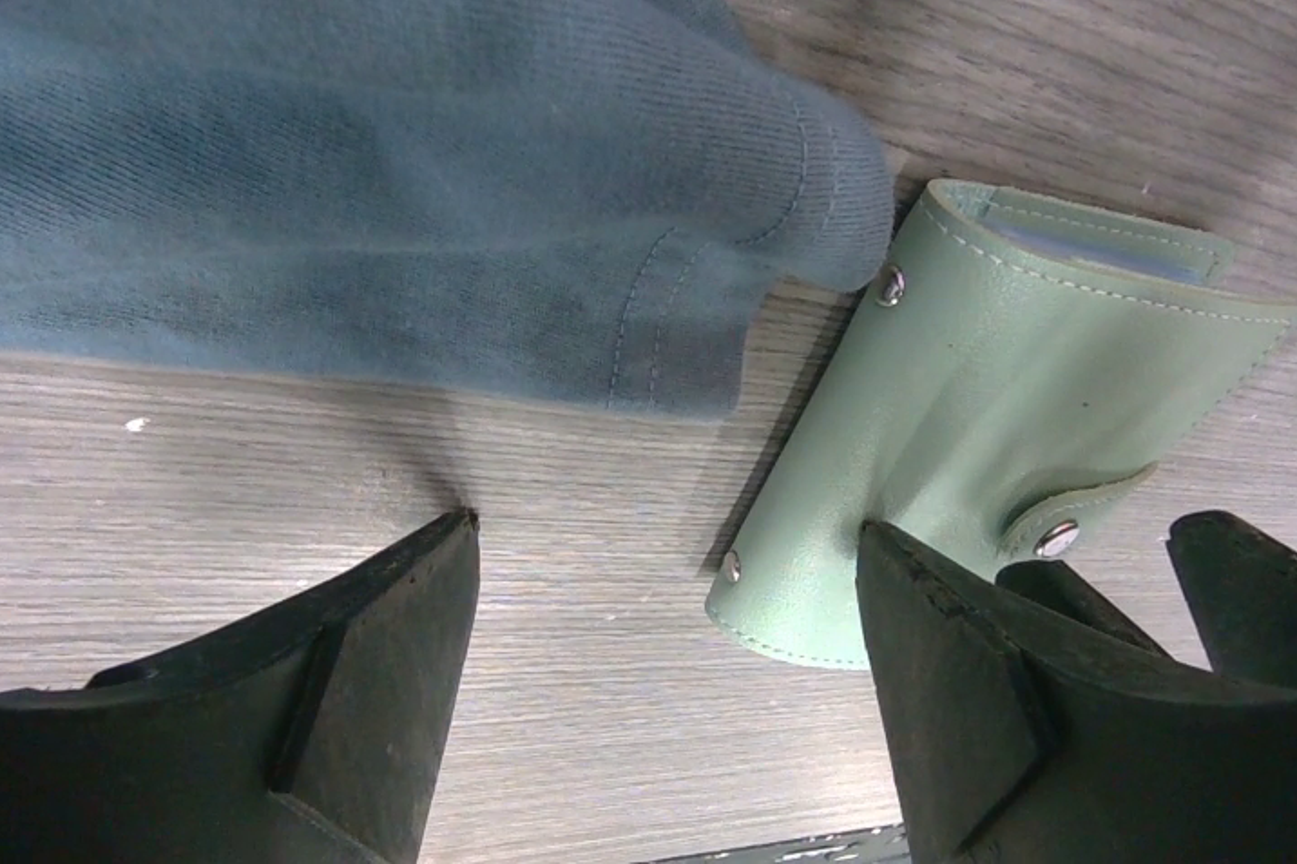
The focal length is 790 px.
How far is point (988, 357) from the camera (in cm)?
12.2
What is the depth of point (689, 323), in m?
0.122
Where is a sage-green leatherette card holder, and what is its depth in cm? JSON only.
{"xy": [1006, 401], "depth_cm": 12.7}
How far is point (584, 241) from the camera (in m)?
0.108
